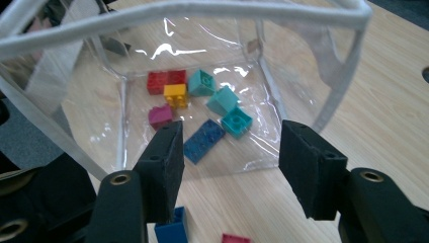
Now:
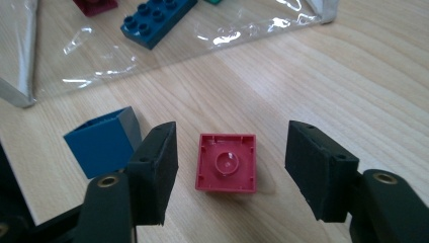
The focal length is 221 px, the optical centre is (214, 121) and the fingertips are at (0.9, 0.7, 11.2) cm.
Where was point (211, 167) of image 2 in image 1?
out of view
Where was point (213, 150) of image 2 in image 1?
out of view
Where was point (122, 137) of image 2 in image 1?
[183, 233]
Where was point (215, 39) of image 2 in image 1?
[233, 165]
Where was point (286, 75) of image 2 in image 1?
[272, 198]
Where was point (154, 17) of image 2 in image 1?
[200, 146]
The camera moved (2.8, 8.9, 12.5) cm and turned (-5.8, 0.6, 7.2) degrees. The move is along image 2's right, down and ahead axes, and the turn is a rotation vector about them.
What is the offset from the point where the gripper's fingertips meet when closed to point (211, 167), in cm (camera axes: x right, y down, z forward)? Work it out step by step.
Same point in image 1: out of view, so can't triangulate
Depth: about 12.1 cm
Right of the camera = (x - centre x) * depth / focal length = (211 - 214) * 12.1 / 221 = -0.2 cm
Down from the camera = (y - centre y) * depth / focal length = (167 - 121) * 12.1 / 221 = 2.5 cm
Offset = (right, down, depth) - fingertips = (-0.2, 2.5, 12.1) - (0.9, 0.7, 11.2) = (-1.1, 1.8, 0.9) cm
Between the fingers? no
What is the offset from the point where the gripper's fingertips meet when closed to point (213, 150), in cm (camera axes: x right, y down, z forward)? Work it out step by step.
Same point in image 1: out of view, so can't triangulate
Depth: about 12.5 cm
Right of the camera = (x - centre x) * depth / focal length = (213 - 214) * 12.5 / 221 = -0.1 cm
Down from the camera = (y - centre y) * depth / focal length = (150 - 121) * 12.5 / 221 = 1.6 cm
Offset = (right, down, depth) - fingertips = (-0.1, 1.6, 12.5) - (0.9, 0.7, 11.2) = (-1.0, 0.9, 1.3) cm
Between the fingers? maybe
